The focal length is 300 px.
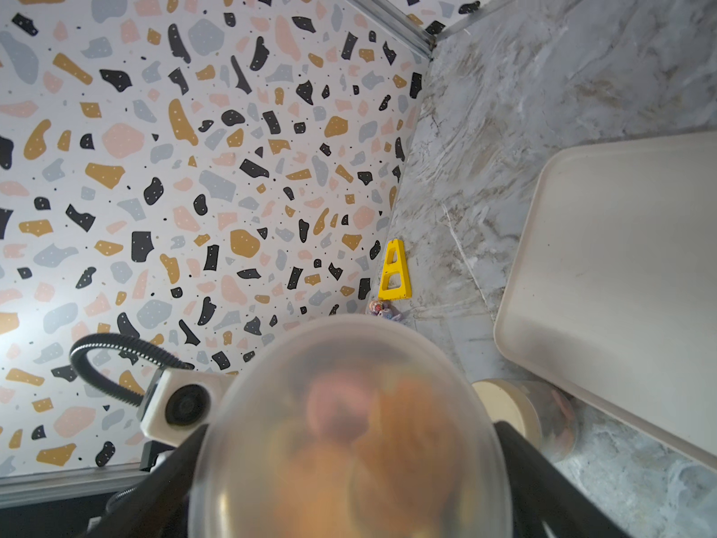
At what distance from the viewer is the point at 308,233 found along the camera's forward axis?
716mm

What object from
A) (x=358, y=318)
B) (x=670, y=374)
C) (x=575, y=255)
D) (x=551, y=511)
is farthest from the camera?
(x=575, y=255)

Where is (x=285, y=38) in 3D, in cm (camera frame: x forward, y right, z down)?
(60.3, -14.9, -43.4)

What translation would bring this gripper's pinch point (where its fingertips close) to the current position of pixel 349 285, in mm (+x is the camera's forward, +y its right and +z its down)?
(702, -25, -9)

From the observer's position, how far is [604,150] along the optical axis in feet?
1.185

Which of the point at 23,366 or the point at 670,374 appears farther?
the point at 23,366

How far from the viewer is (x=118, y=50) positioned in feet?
1.634

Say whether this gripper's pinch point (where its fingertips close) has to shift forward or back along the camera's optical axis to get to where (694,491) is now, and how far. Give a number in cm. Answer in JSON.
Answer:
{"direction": "forward", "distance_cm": 17.1}

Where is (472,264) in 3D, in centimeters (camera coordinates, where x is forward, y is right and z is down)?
(50.0, 18.7, -0.7)

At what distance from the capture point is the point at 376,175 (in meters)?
0.765

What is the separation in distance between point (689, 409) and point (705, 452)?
0.031 m

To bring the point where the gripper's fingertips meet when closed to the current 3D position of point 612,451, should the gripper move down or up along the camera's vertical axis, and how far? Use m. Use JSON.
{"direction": "down", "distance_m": 0.125}

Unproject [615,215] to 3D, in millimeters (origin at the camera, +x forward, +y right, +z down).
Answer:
(344, 290, -56)

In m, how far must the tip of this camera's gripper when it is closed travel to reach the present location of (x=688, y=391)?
0.353

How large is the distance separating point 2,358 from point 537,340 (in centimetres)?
85.3

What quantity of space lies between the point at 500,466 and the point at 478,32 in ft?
2.341

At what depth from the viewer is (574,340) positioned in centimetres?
35.7

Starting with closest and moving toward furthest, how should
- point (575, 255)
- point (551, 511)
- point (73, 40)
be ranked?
point (551, 511) < point (575, 255) < point (73, 40)

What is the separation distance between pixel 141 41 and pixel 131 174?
0.209 m

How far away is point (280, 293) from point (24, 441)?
515mm

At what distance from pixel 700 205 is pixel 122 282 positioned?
0.828m

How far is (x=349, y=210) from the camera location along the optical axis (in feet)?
2.465

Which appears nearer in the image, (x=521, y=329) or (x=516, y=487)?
(x=516, y=487)

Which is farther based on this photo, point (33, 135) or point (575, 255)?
point (33, 135)

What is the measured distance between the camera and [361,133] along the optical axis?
0.724 metres

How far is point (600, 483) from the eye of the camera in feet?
1.050

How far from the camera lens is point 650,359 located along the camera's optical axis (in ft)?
0.985
